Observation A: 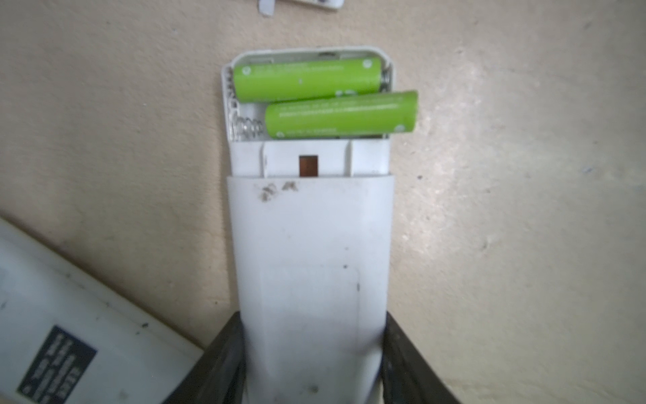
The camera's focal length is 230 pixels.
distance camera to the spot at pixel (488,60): 7 cm
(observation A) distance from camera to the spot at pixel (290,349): 8 cm
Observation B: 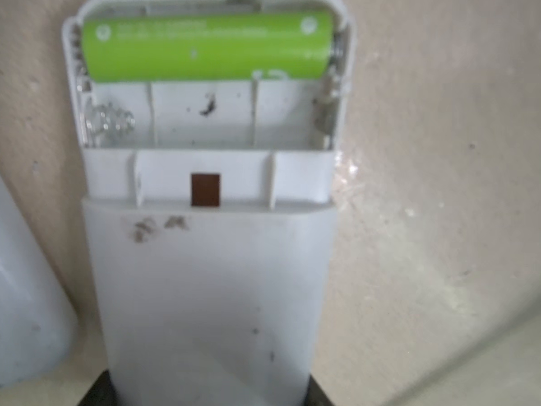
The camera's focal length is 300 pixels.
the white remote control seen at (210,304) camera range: 6 cm
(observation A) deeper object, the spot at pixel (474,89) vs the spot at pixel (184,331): The spot at pixel (184,331)
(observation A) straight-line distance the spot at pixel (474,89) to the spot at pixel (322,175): 6 cm
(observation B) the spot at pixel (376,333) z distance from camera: 11 cm
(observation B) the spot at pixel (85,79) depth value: 6 cm
